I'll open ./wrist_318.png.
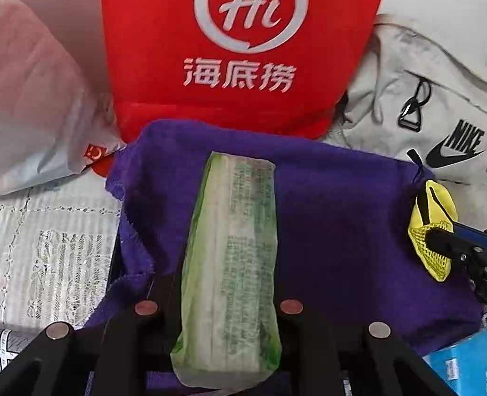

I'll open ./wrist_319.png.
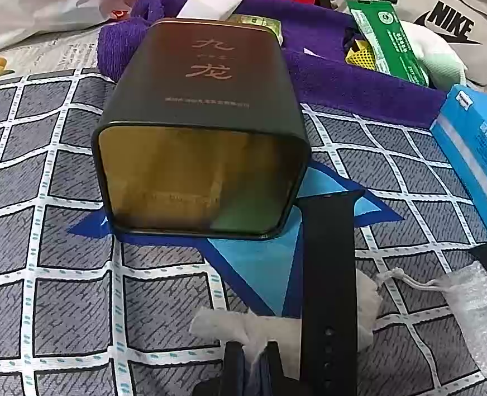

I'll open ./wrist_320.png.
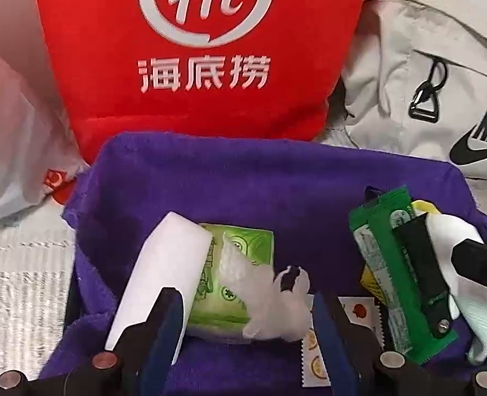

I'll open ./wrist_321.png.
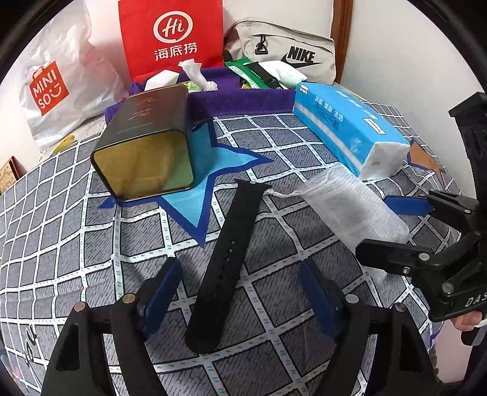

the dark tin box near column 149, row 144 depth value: 11 cm
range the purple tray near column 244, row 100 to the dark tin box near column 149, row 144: 17 cm
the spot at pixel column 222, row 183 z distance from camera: 16 cm
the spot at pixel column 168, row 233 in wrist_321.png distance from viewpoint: 13 cm
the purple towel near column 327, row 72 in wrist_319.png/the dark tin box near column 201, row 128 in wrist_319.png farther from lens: the purple towel
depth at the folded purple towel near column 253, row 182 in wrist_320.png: 28 cm
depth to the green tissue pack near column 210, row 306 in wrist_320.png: 19 cm
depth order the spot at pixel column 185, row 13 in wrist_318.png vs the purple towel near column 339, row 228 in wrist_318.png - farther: the purple towel near column 339, row 228 in wrist_318.png
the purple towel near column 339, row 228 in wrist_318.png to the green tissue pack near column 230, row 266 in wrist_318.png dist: 22 cm
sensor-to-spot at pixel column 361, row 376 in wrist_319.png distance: 12 cm
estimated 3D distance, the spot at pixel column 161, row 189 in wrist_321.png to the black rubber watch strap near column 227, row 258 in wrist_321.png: 9 cm
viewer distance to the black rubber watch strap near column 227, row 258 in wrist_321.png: 12 cm
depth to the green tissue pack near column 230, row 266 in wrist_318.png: 7 cm
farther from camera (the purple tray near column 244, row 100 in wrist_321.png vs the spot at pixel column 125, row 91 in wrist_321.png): the spot at pixel column 125, row 91 in wrist_321.png
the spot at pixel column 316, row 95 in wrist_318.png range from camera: 26 cm
